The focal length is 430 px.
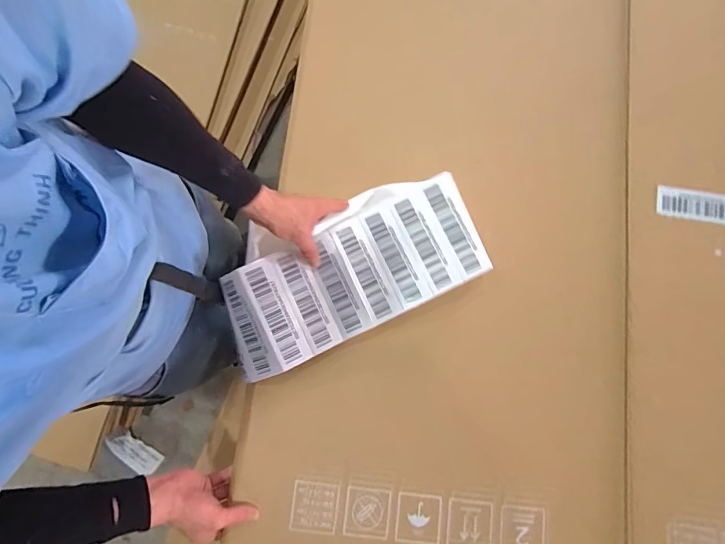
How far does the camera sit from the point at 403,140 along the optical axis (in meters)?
1.155

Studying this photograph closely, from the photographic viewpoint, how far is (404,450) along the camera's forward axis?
60.4cm

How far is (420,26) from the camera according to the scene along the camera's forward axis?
1011 millimetres

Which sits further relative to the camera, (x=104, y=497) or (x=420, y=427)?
(x=420, y=427)

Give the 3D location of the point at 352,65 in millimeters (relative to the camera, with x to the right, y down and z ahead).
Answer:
(-27, -541, 1124)

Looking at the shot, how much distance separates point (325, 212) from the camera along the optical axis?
59.6 centimetres

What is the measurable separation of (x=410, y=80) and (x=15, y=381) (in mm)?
1058

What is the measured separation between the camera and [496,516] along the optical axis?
1.966 feet

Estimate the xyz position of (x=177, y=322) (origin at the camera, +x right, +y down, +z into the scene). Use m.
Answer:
(-0.250, 0.068, 0.566)

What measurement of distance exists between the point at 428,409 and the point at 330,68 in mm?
927

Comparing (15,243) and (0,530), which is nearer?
(15,243)

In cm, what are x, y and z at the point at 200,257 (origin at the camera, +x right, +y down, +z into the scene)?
(-22.9, -2.1, 59.6)

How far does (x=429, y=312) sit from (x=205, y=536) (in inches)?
16.42

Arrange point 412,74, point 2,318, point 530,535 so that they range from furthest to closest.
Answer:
1. point 412,74
2. point 530,535
3. point 2,318

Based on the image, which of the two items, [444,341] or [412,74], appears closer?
[444,341]

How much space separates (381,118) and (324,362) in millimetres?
757

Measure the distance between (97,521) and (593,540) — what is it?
62.7cm

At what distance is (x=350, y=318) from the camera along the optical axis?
0.614 meters

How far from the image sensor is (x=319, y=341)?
23.73 inches

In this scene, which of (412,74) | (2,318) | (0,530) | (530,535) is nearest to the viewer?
(2,318)

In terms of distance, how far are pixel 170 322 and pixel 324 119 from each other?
848mm

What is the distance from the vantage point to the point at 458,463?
600 millimetres

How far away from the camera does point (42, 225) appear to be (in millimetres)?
219
